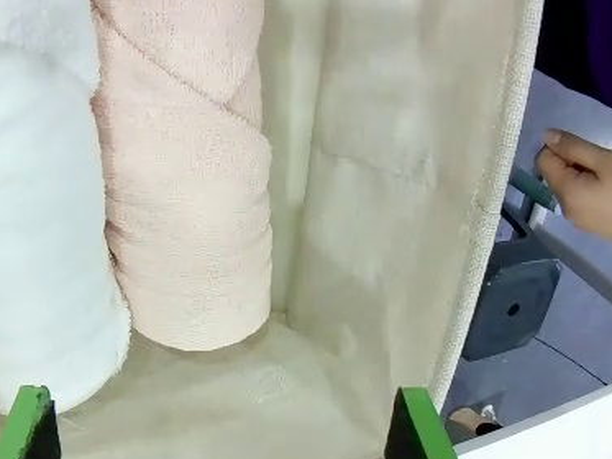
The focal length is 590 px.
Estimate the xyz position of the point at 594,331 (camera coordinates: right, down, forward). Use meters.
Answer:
(1.204, 0.404, 2.241)

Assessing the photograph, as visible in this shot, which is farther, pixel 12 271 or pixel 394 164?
pixel 394 164

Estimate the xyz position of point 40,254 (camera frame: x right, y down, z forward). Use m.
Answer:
(-0.094, 0.008, 0.196)

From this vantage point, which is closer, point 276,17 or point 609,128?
point 276,17

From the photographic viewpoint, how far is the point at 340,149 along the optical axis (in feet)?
0.982

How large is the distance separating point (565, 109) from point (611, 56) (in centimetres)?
120.4

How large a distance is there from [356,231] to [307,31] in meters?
0.104

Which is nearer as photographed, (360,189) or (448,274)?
(448,274)

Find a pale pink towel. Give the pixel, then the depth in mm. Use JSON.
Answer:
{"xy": [176, 131], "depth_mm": 208}

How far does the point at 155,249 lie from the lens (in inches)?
9.37

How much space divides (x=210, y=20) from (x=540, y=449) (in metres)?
0.737

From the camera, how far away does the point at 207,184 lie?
0.738 feet

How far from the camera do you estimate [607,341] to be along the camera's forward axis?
2.343 metres

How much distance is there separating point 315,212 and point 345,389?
0.319 ft

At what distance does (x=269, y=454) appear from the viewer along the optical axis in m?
0.276

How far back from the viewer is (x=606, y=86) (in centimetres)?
46.1

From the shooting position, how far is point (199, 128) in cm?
21.0

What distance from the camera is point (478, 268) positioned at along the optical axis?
0.829 feet
